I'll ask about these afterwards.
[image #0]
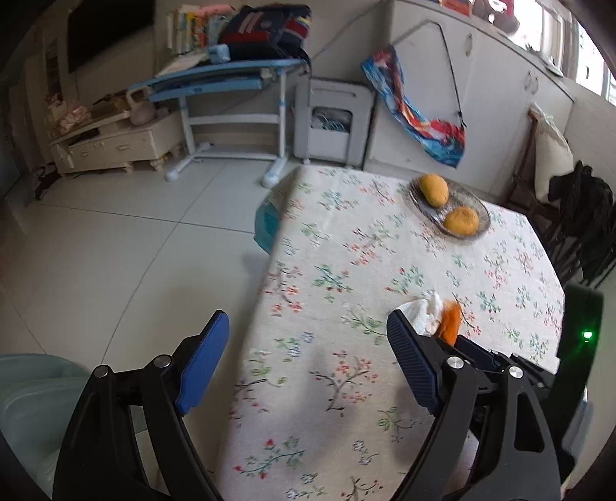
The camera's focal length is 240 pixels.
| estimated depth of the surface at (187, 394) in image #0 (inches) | 2.4 |
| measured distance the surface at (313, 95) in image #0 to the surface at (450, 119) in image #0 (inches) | 25.7 |
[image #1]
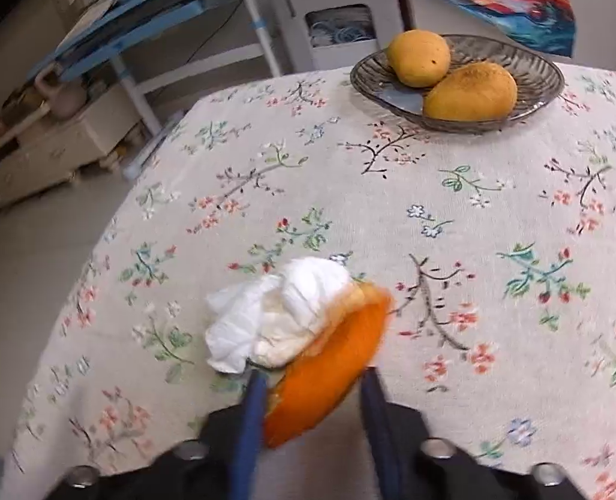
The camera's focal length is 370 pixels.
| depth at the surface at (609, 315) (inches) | 4.2 |
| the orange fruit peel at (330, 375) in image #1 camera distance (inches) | 4.3 |
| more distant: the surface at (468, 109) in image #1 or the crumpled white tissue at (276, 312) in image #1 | surface at (468, 109) in image #1 |
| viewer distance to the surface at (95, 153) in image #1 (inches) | 49.7 |
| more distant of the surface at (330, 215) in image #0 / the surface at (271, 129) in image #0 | surface at (271, 129) in image #0 |
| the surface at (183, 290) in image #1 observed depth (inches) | 6.8 |
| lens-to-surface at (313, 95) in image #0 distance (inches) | 35.6 |
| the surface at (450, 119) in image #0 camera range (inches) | 32.7 |
